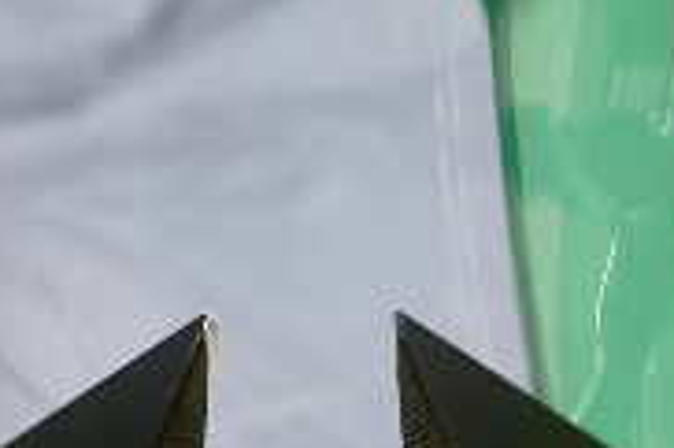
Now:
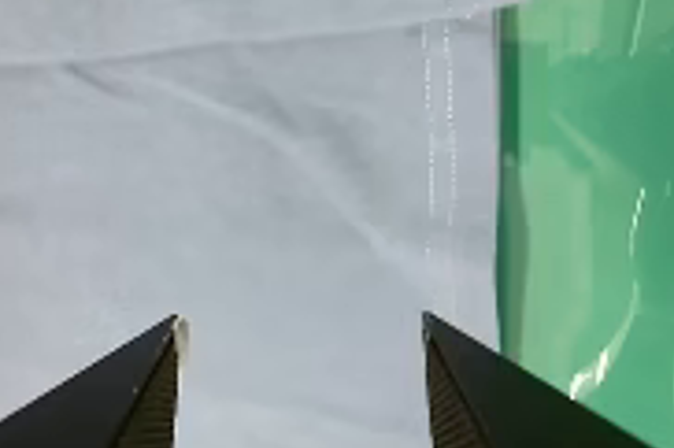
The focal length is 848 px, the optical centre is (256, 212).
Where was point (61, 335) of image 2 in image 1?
hidden
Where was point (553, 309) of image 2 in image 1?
hidden
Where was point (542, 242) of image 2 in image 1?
hidden
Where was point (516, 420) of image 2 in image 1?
on the gripper
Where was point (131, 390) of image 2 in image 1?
on the gripper
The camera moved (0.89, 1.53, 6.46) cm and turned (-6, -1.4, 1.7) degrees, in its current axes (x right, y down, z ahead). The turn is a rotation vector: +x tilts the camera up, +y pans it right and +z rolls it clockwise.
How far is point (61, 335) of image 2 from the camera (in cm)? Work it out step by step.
Same point in image 1: hidden, so can't triangulate
Depth by eye ≈ 36.5 cm
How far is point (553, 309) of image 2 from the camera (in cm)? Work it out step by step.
Same point in image 1: hidden, so can't triangulate
Depth by eye ≈ 28.1 cm
